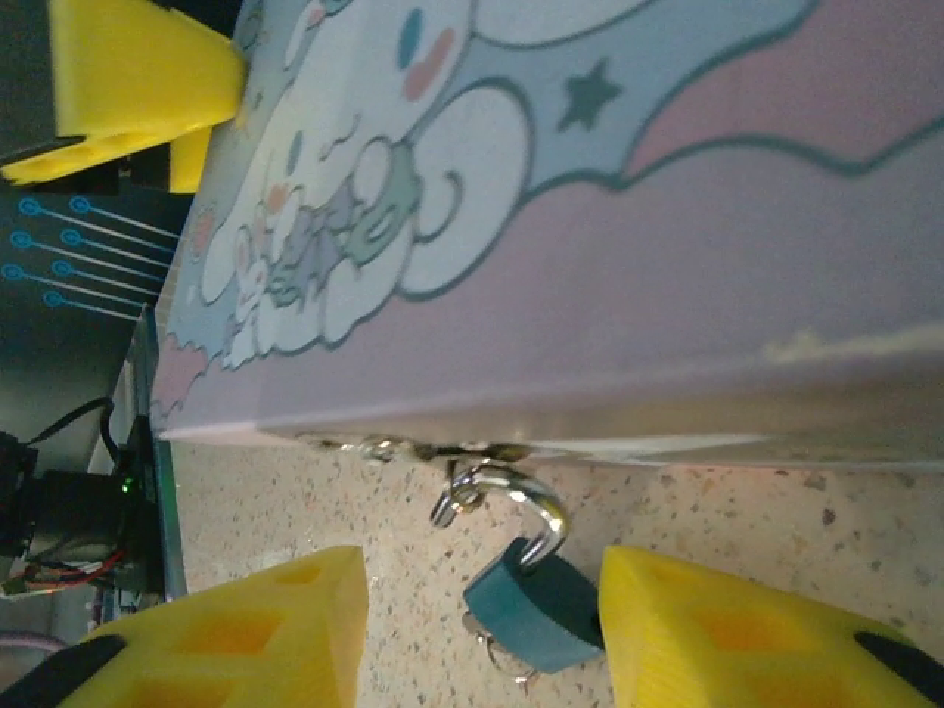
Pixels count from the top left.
Q: Point to the pale cartoon tin.
A: (590, 220)
Q: Measure the sideways offset of the small dark blue padlock at pixel (539, 605) from the jaws. Use mm.
A: Right 11 mm
